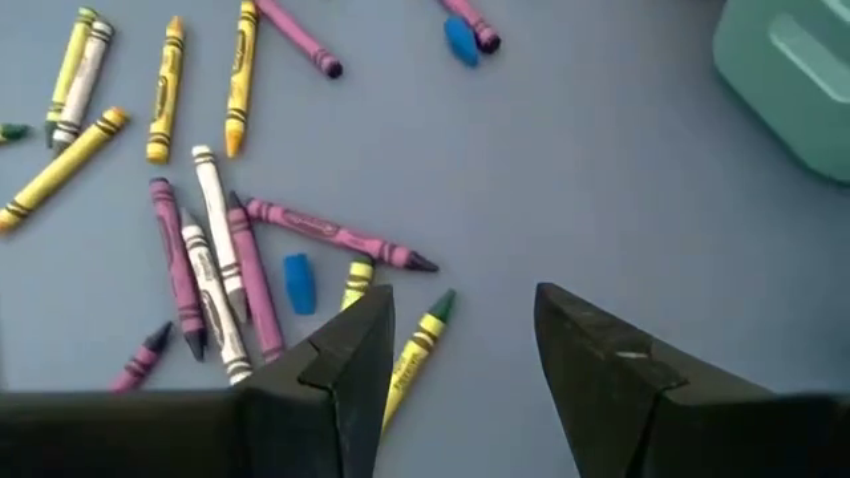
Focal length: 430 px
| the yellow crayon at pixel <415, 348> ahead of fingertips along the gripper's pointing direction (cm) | 4.4 |
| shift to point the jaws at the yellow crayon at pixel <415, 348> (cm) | left by 1.4 and down by 4.2 |
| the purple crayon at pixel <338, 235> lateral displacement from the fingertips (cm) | left by 4.7 |
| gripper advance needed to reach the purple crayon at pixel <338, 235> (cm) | 7.5 |
